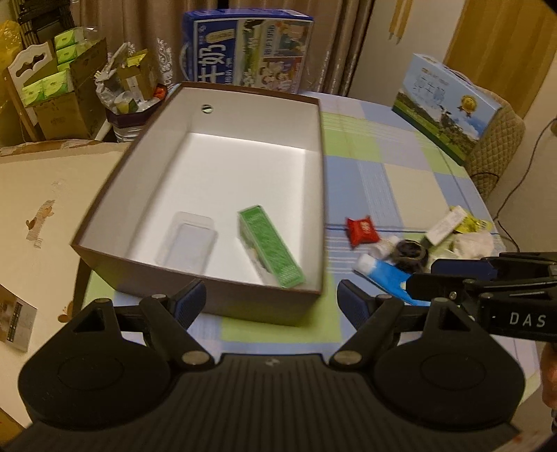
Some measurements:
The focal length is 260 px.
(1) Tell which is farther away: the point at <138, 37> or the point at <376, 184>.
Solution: The point at <138, 37>
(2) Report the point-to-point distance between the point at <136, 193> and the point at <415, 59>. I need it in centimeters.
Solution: About 73.1 cm
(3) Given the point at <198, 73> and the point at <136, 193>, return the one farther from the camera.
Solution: The point at <198, 73>
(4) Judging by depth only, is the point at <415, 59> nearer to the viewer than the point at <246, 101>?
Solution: No
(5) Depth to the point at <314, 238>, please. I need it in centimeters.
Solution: About 28.3 cm
